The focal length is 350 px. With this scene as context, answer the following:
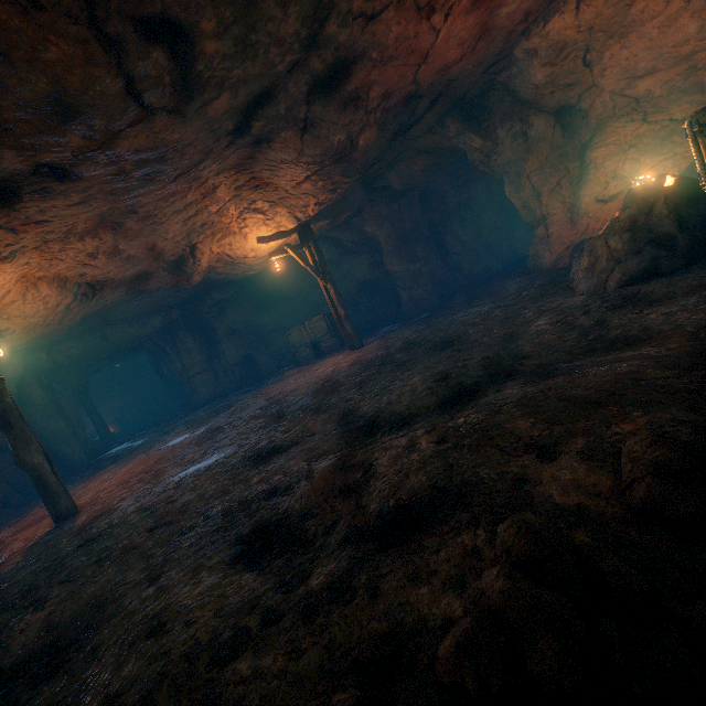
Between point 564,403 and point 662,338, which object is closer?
point 564,403

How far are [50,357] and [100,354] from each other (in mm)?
2642

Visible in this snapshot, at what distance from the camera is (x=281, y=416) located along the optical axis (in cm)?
731

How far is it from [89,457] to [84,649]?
16549mm

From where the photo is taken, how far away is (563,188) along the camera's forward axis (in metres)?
9.42

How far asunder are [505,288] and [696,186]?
5512 millimetres

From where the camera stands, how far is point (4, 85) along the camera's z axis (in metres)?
3.27

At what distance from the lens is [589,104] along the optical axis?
27.5 feet

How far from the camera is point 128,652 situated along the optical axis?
6.70 ft

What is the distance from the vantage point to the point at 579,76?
798cm

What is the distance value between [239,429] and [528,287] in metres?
8.00

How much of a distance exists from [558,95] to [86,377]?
24073 millimetres

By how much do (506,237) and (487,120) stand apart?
10.2 metres

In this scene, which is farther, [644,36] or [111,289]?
[111,289]

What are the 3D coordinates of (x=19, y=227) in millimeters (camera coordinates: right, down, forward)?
(-5679, -2131, 6008)

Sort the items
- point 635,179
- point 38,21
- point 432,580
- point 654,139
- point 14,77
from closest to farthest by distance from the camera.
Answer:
point 432,580
point 38,21
point 14,77
point 635,179
point 654,139

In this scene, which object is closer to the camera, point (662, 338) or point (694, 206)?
point (662, 338)

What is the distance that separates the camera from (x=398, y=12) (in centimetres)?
500

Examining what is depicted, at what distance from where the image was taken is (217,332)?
1895 centimetres

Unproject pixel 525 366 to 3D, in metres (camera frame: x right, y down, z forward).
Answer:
(1.97, 0.16, 4.03)

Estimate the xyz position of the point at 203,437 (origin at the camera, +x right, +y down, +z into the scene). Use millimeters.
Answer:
(-3616, 2041, 8539)

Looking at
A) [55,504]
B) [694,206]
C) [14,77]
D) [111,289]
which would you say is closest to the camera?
[14,77]

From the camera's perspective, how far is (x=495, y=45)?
7.47 metres
